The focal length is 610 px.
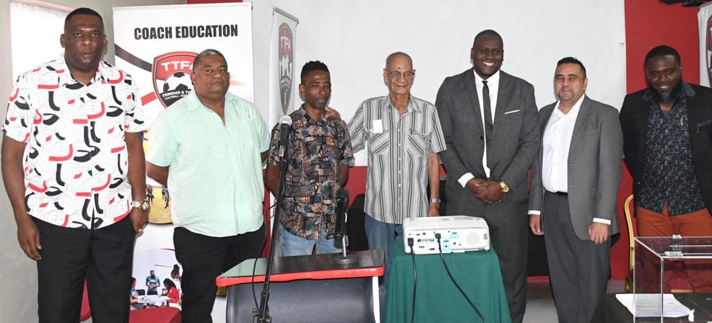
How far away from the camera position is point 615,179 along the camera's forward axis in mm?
3544

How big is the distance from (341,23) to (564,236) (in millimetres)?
2775

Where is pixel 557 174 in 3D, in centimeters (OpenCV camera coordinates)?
(122, 8, 366)

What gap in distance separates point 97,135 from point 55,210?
0.38m

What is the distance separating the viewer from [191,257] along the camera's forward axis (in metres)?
3.12

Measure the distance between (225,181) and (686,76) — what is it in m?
4.21

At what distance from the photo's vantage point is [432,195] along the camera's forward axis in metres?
3.69

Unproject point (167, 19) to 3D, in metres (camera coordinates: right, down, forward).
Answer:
(-1.25, -0.95, 4.03)

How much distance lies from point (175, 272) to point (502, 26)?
3.39m

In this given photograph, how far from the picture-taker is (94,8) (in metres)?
3.99

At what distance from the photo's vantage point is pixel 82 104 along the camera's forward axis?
2763mm

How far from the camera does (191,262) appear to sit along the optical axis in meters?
3.13

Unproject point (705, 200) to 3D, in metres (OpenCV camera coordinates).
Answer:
(2.05, 0.23, 3.54)

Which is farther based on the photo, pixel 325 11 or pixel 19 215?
pixel 325 11

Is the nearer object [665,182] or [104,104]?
[104,104]

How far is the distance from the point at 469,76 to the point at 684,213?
1499 millimetres

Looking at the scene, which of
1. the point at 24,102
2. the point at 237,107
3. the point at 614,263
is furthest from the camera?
the point at 614,263

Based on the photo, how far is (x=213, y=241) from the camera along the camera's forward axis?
3.13 m

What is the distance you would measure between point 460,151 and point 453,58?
73.8 inches

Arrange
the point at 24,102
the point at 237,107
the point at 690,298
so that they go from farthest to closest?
the point at 237,107 > the point at 24,102 > the point at 690,298

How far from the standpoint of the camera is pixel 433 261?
9.06ft

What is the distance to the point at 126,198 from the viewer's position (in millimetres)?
2922

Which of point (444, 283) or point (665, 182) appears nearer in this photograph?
point (444, 283)
